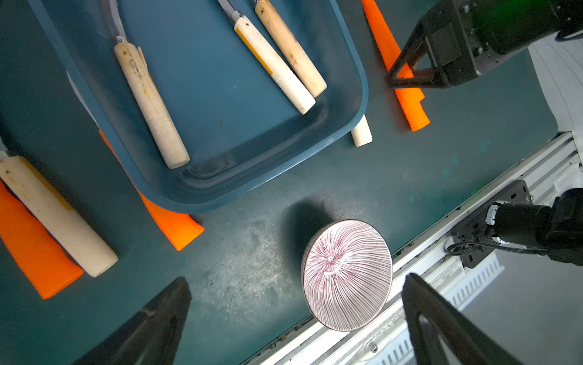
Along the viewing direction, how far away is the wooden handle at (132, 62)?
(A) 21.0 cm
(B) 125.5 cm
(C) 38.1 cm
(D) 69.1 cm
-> A
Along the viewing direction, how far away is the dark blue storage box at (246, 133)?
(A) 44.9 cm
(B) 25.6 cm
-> B
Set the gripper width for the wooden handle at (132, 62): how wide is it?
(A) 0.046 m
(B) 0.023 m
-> B
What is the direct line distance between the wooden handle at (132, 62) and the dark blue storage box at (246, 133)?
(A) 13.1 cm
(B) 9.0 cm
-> A
